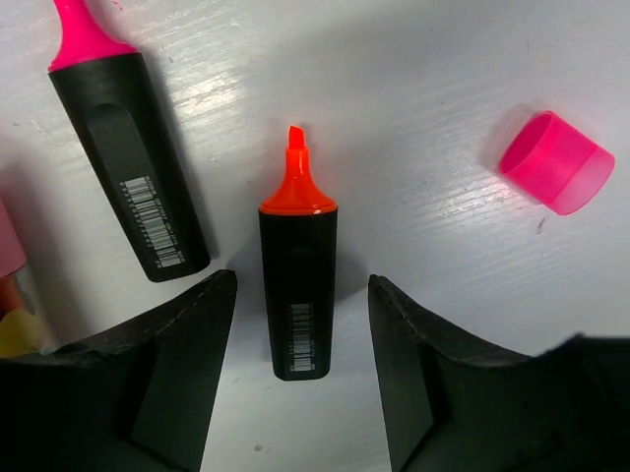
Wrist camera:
**Current distance from fingertips to the orange highlighter at (298, 216) in m? Digits only.**
0.032

**Is the target, the pink highlighter at (99, 74), left or right of where the fingers are?**
left

**What's the forward offset of the pink highlighter at (99, 74) from the fingertips along the tool axis in m? Digits only.**
0.024

**left shift needed to align gripper with the translucent pink cylindrical cap at (552, 161)?**
Nope

**What's the depth of the translucent pink cylindrical cap at (552, 161) in this frame in m? Digits only.**
0.133

